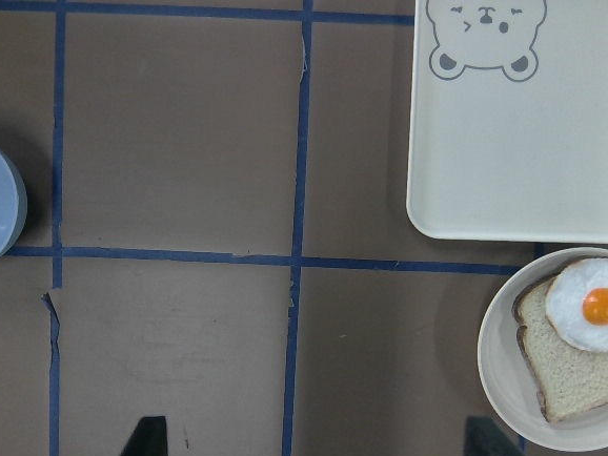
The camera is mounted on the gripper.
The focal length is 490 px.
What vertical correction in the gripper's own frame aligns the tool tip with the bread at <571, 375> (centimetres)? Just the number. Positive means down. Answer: 9.6
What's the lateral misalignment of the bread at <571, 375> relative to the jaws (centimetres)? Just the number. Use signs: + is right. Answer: 27.5
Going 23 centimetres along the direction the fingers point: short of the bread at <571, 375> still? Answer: yes
